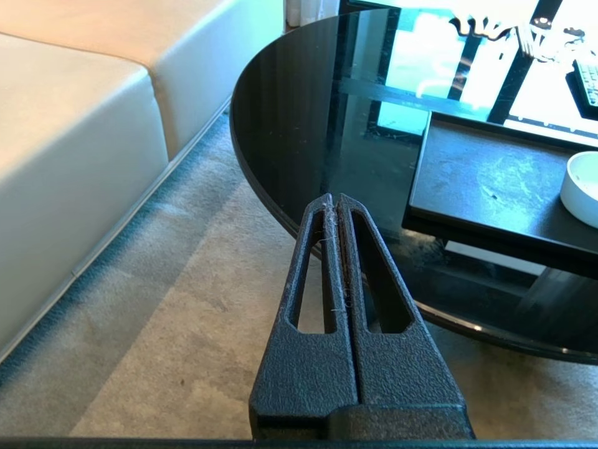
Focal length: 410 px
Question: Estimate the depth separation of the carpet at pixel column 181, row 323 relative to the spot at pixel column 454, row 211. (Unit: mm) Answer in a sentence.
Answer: The additional distance from the camera to the carpet at pixel column 181, row 323, beyond the spot at pixel column 454, row 211, is 366 mm.

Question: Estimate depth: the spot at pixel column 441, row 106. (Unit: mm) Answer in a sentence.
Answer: Relative to the camera, the spot at pixel column 441, row 106 sits at a depth of 720 mm.

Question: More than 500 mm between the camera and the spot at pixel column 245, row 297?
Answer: yes

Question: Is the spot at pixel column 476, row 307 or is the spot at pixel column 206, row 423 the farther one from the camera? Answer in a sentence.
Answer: Comparing the spot at pixel column 206, row 423 and the spot at pixel column 476, row 307, the more distant object is the spot at pixel column 206, row 423.

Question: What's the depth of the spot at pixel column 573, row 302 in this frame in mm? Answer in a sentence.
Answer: The spot at pixel column 573, row 302 appears at a camera distance of 437 mm.

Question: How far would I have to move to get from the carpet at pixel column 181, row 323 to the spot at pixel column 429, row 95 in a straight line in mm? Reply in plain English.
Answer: Straight-line distance, the carpet at pixel column 181, row 323 to the spot at pixel column 429, row 95: 688 mm.

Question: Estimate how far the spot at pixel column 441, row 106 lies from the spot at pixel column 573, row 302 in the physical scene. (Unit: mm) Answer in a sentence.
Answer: The vector from the spot at pixel column 573, row 302 to the spot at pixel column 441, row 106 has a length of 409 mm.

